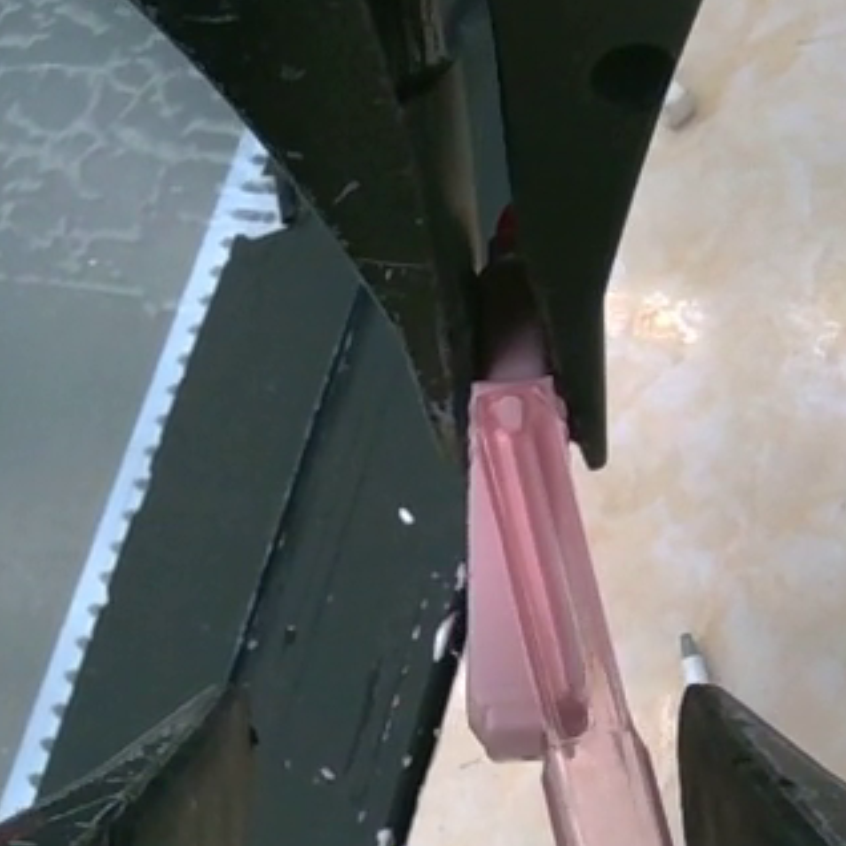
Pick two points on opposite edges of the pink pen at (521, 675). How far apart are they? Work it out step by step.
True size ≈ 1.8 cm
Edges: (470, 688), (614, 652)
Apparent size = √((614 − 470)² + (688 − 652)²) = 148 px
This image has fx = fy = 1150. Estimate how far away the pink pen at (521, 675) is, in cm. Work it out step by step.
Distance from the camera = focal length × true size / apparent size = 1150 × 1.8 / 148 = 14.0 cm
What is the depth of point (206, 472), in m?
0.365
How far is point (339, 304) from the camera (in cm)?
36.8
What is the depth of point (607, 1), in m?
0.096
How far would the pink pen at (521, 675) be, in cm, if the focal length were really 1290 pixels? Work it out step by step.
Distance from the camera = focal length × true size / apparent size = 1290 × 1.8 / 148 = 15.7 cm
